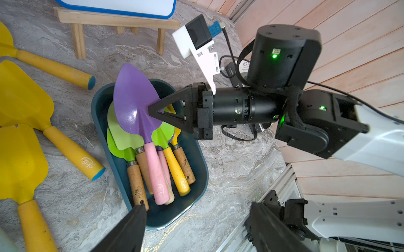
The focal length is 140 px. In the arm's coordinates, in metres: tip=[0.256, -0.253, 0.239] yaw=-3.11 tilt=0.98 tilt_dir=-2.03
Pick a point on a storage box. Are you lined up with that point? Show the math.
Storage box: at (172, 215)
Spot straight below the gripper: (134, 194)
Error right in the image ~ 0.063 m
Error up in the image ~ -0.032 m
Image right, in the arm's axes = (cos(yaw), sin(yaw)) = (cos(-3.11), sin(-3.11)) = (-1.000, -0.032)
Image up, in the arm's axes = (-sin(yaw), cos(yaw)) = (0.032, -1.000)
Move = error right * image right + error up * image up = 0.063 * (-1.000, -0.032) + (-0.032) * (0.032, -1.000) = (-0.064, 0.030) m
New position = tip + move = (0.256, -0.253) + (-0.064, 0.030) = (0.192, -0.223) m
Distance to move = sqrt((-0.064)**2 + 0.030**2) = 0.071 m
Lined up (within 0.02 m)? 0.071 >= 0.02, so no
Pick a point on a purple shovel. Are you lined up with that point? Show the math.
Purple shovel: at (133, 98)
Spot straight below the gripper: (134, 194)
Error right in the image ~ -0.036 m
Error up in the image ~ 0.123 m
Image right, in the arm's axes = (cos(yaw), sin(yaw)) = (cos(-3.11), sin(-3.11)) = (-1.000, -0.032)
Image up, in the arm's axes = (-sin(yaw), cos(yaw)) = (0.032, -1.000)
Move = error right * image right + error up * image up = -0.036 * (-1.000, -0.032) + 0.123 * (0.032, -1.000) = (0.040, -0.122) m
New position = tip + move = (0.256, -0.253) + (0.040, -0.122) = (0.296, -0.375) m
Distance to move = sqrt(0.040**2 + (-0.122)**2) = 0.128 m
Lined up (within 0.02 m)? 0.128 >= 0.02, so no
